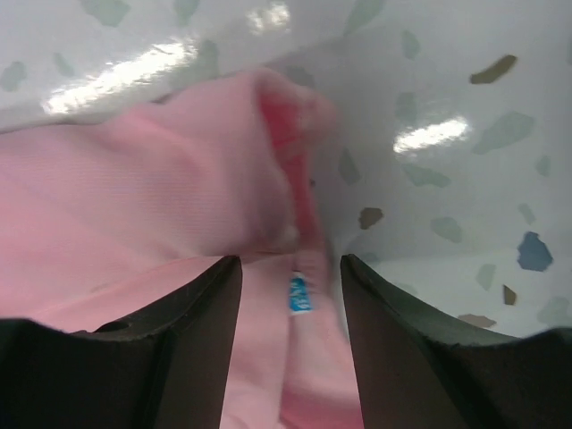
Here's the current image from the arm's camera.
distant one of the small blue tag near [298, 292], the spot at [526, 46] ... the small blue tag near [298, 292]
distance camera to the spot at [362, 40] ... 4.4 inches
the pink hem near [180, 196] depth (from camera) ... 5.6 inches
